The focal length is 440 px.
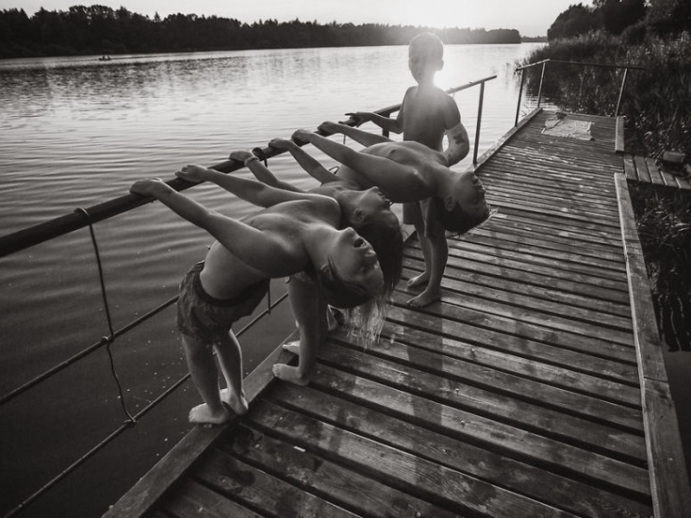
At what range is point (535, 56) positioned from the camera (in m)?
21.4

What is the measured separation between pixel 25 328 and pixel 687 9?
1038 inches

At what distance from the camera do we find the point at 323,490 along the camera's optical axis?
5.80 feet

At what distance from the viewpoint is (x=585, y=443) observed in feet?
6.43

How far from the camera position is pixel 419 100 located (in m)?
2.80

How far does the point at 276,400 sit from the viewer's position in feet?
7.21

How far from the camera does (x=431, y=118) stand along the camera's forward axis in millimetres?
2801

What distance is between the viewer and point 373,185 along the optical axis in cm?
225

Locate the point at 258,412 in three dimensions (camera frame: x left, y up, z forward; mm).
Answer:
(423, -749, 2115)

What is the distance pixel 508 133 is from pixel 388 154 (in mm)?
6718

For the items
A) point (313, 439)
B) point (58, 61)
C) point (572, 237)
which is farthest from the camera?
point (58, 61)

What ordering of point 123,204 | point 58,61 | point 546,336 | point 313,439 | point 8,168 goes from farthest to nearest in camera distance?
point 58,61
point 8,168
point 546,336
point 313,439
point 123,204

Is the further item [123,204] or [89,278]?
[89,278]

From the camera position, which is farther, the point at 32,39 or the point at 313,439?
the point at 32,39

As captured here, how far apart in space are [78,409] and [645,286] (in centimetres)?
470

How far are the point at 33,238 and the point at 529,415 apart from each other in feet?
7.01

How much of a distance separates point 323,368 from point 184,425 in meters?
2.15

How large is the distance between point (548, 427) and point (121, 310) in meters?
4.77

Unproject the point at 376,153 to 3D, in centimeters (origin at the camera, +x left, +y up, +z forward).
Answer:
(-17, 57, 236)

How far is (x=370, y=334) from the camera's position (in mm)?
2524

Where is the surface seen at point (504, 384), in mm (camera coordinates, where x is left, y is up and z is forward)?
(-828, -655, 2296)

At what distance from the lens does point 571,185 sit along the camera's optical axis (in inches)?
219

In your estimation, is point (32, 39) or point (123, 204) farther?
point (32, 39)
